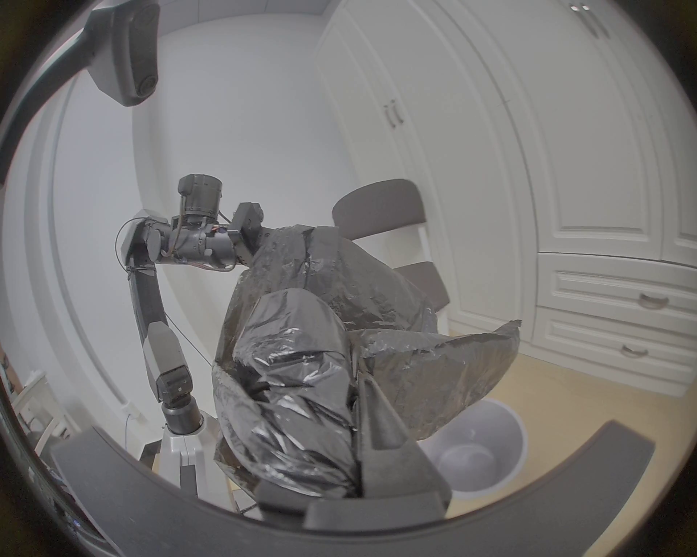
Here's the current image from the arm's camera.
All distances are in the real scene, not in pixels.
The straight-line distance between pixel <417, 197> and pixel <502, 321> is 23.8 in.
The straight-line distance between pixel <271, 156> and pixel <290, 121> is 9.5 in.
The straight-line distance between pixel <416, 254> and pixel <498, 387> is 26.8 in.
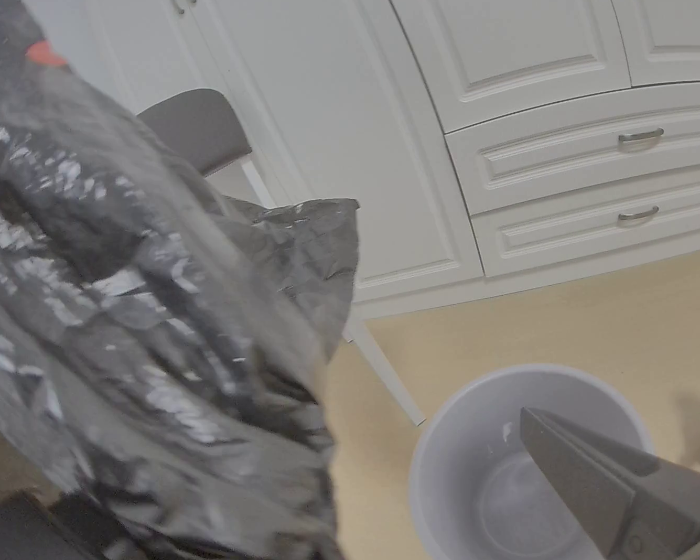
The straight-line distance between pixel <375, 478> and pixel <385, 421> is 5.0 in.
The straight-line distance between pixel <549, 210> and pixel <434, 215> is 10.2 in.
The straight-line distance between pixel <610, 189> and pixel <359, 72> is 22.6 in.
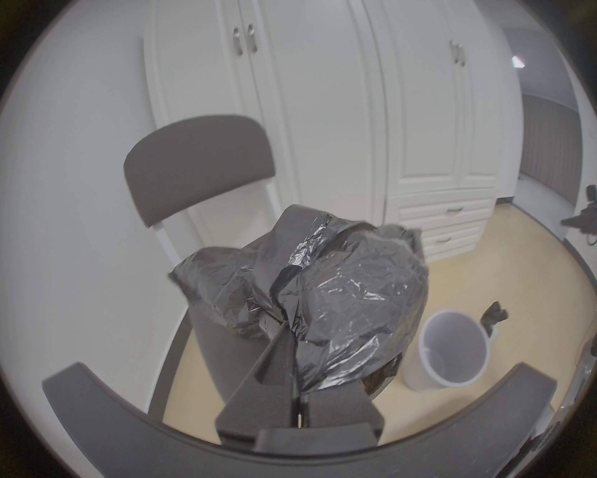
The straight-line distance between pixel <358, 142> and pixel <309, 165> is 7.1 in.
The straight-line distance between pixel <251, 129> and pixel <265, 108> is 4.1 in.
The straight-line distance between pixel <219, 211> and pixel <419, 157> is 31.7 in.
